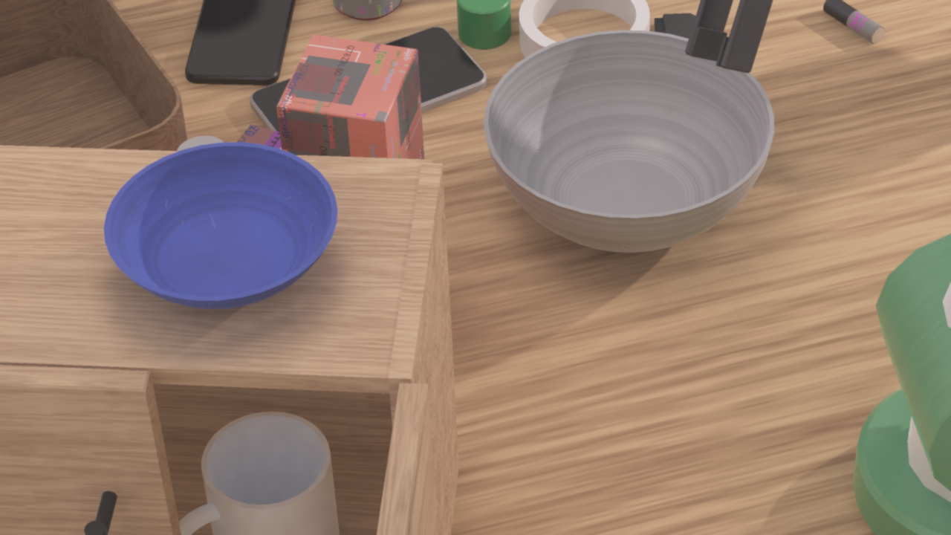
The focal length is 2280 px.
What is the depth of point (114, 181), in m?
1.22
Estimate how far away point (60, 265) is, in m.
1.18
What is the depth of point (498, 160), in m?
1.48
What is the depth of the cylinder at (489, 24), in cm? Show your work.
True size: about 3.9 cm
Edge pixels: (458, 24), (510, 24)
Size in the image = 510 - 458 = 52 px
Depth = focal length * true size / size in the image = 2280 * 3.9 / 52 = 171.0 cm
